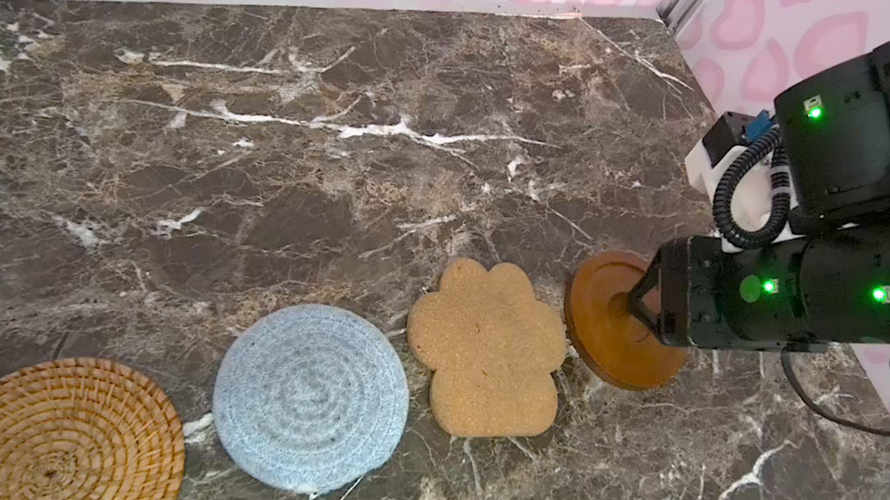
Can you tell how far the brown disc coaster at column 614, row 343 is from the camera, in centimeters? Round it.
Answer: Approx. 38 centimeters
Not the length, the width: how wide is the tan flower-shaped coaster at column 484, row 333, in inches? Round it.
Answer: Approx. 4 inches
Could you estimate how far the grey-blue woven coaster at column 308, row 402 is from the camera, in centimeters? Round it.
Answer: Approx. 29 centimeters
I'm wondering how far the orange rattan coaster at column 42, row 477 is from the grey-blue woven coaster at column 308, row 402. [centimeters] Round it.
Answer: Approx. 12 centimeters
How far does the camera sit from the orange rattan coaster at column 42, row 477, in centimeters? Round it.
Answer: Approx. 24 centimeters
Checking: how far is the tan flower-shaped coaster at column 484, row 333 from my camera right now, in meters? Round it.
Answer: Approx. 0.35 meters
